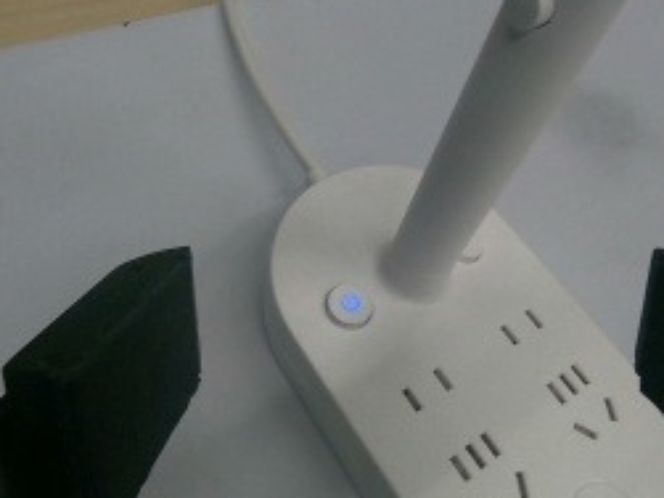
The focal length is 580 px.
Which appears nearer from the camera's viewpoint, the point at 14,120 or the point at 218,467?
the point at 218,467

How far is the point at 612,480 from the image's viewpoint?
0.17m

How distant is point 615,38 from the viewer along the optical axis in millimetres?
367

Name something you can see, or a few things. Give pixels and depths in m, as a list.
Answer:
- slanted white stem (490, 109): 0.130 m

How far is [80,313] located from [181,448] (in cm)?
12.4

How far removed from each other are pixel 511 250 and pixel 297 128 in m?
0.12

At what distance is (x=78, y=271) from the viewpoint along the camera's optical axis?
0.21 m

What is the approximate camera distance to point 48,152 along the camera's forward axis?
24.0 cm

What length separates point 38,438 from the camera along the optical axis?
0.219 feet

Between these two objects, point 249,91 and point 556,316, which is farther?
point 249,91

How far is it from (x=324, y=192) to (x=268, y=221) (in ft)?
0.12

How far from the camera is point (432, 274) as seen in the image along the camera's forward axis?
184mm

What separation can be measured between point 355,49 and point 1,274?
0.20m

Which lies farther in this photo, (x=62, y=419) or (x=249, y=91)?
(x=249, y=91)

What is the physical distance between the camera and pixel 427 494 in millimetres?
162

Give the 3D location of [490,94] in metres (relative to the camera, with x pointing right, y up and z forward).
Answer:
(0.036, 0.035, 0.127)

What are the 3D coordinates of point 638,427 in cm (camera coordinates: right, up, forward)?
(10.2, -5.9, 18.4)

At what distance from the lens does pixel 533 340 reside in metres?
0.19
